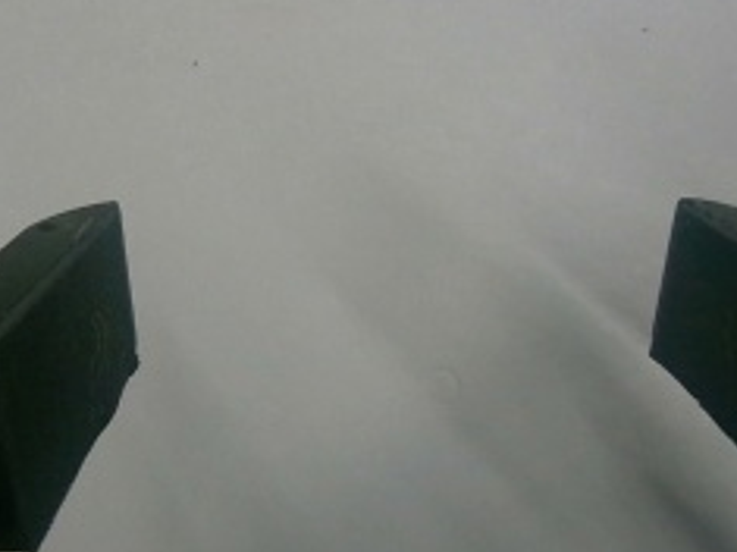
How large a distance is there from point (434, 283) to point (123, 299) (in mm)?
67

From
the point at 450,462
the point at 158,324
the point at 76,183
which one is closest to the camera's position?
the point at 450,462

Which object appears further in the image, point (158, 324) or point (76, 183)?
point (76, 183)

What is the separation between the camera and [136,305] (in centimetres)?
16.0

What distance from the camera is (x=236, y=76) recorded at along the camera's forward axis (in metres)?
0.175

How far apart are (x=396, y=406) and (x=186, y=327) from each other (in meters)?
0.052

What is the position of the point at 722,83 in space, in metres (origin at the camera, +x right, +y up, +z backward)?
(0.073, 0.040, -0.141)

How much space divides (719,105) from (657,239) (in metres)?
0.032

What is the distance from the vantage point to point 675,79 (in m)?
0.144

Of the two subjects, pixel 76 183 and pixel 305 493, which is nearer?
pixel 305 493

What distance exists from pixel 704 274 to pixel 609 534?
5.4cm

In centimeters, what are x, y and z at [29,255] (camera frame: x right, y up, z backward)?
(-4.1, 0.3, -8.2)

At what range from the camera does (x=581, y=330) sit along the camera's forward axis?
132mm

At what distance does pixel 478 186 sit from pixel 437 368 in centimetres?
4.0

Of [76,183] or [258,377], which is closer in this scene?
[258,377]

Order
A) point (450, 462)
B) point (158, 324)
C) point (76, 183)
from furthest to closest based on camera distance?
point (76, 183), point (158, 324), point (450, 462)

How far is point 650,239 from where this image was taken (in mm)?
134

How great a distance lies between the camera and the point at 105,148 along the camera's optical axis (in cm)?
17.9

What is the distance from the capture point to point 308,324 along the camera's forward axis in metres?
0.147

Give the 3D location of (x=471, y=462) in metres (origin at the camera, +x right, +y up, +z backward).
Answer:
(0.019, -0.035, -0.129)

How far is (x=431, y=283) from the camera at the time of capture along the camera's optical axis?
0.143m

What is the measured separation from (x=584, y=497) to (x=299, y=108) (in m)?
0.107

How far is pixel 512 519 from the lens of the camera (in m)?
0.125
